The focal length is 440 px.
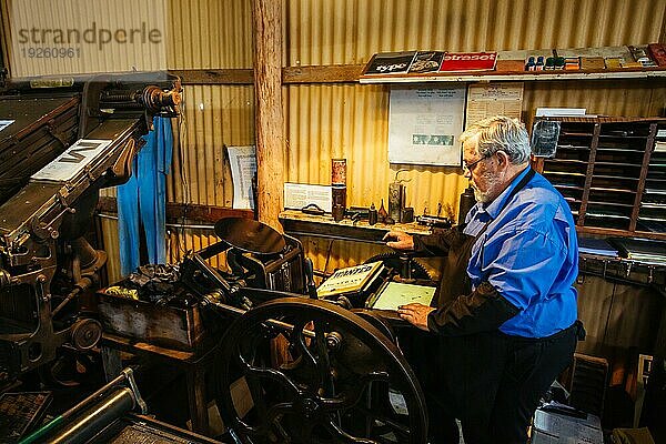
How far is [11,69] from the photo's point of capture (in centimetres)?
403

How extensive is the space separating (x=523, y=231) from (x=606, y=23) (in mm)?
1545

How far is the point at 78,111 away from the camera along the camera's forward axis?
2.27 metres

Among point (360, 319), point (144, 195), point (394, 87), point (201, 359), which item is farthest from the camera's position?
point (144, 195)

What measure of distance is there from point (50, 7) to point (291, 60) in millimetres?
2354

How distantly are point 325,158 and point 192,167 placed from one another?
1.18m

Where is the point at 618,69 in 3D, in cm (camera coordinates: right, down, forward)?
(135, -72, 208)

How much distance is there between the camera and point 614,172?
2.20 metres

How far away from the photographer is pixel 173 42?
3.38 m

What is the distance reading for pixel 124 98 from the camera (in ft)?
7.39

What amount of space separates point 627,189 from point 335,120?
5.73ft

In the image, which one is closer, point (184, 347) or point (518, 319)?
point (518, 319)

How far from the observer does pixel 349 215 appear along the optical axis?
293 cm

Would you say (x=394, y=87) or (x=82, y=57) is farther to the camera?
(x=82, y=57)

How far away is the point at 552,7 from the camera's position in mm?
2418

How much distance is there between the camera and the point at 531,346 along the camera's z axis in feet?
5.63

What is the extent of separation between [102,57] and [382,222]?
273 cm

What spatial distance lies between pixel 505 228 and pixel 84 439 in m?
1.49

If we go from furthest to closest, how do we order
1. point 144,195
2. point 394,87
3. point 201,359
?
1. point 144,195
2. point 394,87
3. point 201,359

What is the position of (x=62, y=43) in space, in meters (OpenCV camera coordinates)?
(-2.34, -1.54, 3.81)

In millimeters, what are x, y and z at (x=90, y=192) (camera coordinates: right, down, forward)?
(-1158, -140, 2098)

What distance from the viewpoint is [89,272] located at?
2.59 meters

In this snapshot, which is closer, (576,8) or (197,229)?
(576,8)
